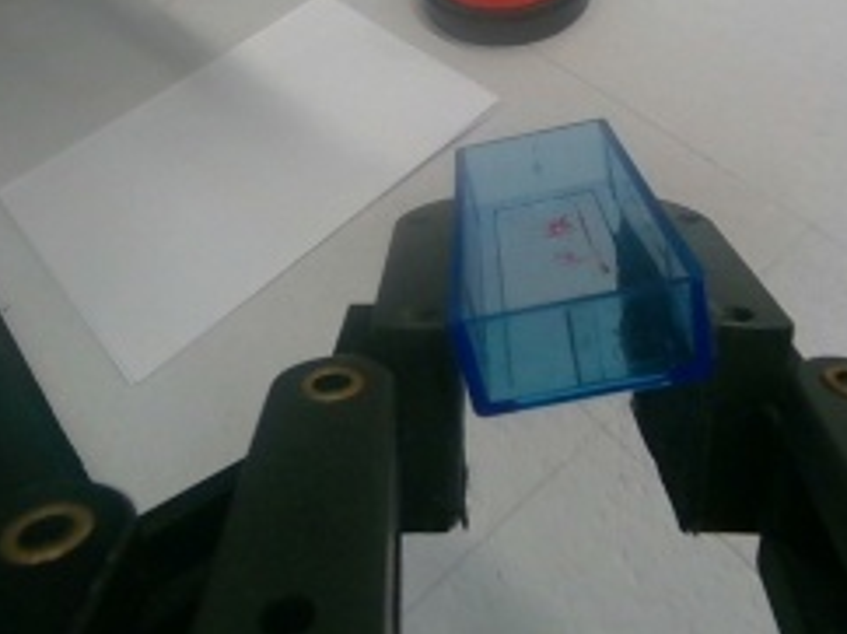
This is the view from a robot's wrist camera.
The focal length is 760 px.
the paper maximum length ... 5.8 in
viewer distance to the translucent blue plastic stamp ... 3.0 in
